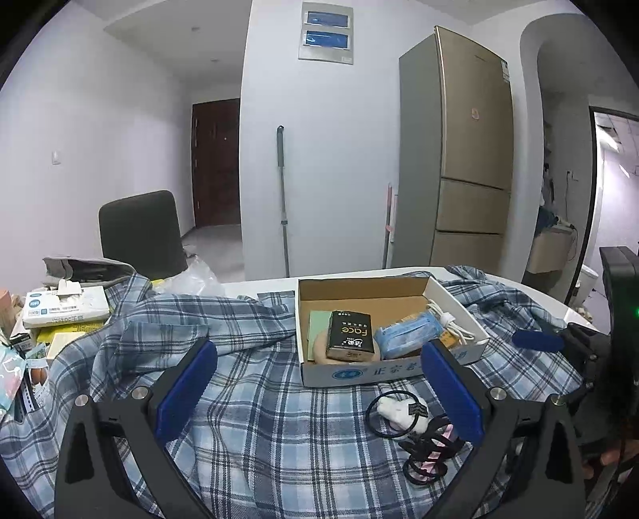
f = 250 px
From the camera's point of view, how much farther is the dark chair seen at [140, 236] than the open cardboard box seen at [360, 375] (cm)? Return JSON.
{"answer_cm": 53.1}

I want to know how far the white plush seen at [399, 411] is from the blue plaid shirt seen at [248, 399]. [cm] Return JSON.
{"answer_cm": 14.6}

Seen from the camera, which is farther off, the blue plaid shirt seen at [248, 399] or pixel [178, 168]? Return JSON.
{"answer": "pixel [178, 168]"}

Based on this photo, what's the distance between the open cardboard box seen at [360, 375] and the dark chair seen at [140, 236] (cm)? Return JSON.
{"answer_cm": 94.4}

Tell me the distance between the camera and pixel [205, 258]. [cm] Return JSON.
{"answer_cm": 261.2}

Distance of pixel [190, 399] from the lens (cm)? Return JSON.
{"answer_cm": 7.4}

Depth of the white plush seen at [399, 411] from the viewer (cm)? Return JSON.
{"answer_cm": 19.0}

